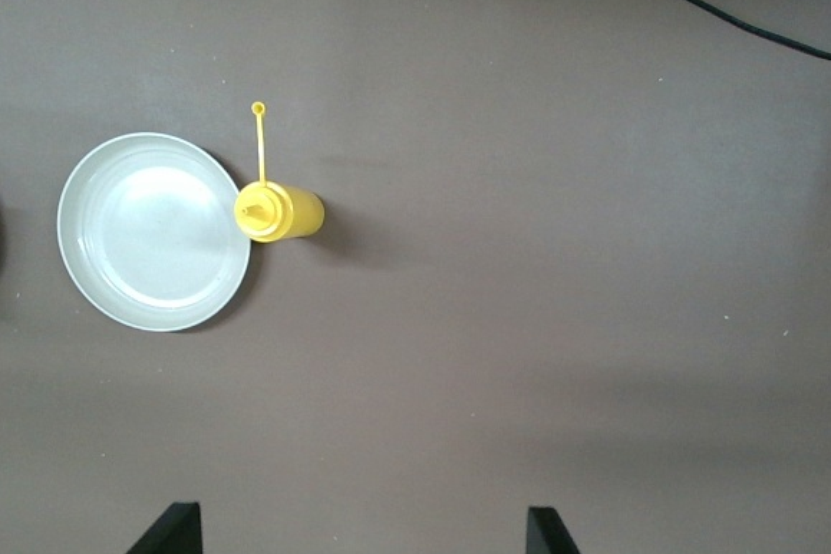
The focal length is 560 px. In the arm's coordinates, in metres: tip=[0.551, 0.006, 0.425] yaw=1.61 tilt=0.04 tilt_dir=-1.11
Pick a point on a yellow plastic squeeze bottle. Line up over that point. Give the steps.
Yellow plastic squeeze bottle: at (273, 213)
Spot straight below the gripper: (407, 319)
Error right in the picture ≈ -0.097 m
Error up in the picture ≈ 0.104 m
Picture right, in the arm's axes = (cos(yaw), sin(yaw)) = (cos(1.61), sin(1.61)) = (-0.039, 0.999)
Picture up, in the arm's axes = (-sin(yaw), cos(yaw)) = (-0.999, -0.039)
Move = error right × picture right + error up × picture up = -0.097 × (-0.039, 0.999) + 0.104 × (-0.999, -0.039) = (-0.100, -0.101) m
New position = tip + move = (0.551, 0.006) + (-0.100, -0.101) = (0.451, -0.095) m
Length of the move = √((-0.100)² + (-0.101)²) = 0.142 m
Lined up already (within 0.02 m)? 0.142 ≥ 0.02, so no
